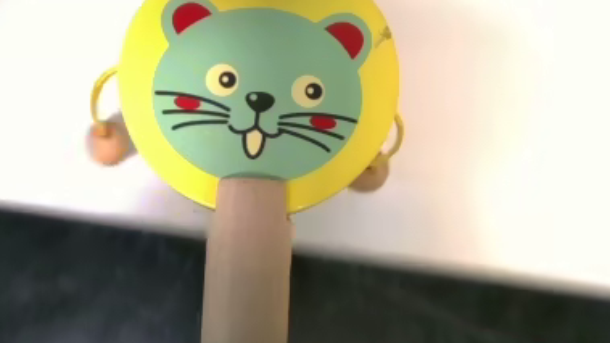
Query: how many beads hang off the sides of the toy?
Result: There are two beads, one on each side.
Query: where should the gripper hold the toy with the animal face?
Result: by the wooden handle
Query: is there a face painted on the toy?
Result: yes, an animal face
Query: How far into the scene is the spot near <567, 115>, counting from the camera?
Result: ~182 millimetres
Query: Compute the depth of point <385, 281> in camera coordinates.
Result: ~170 millimetres
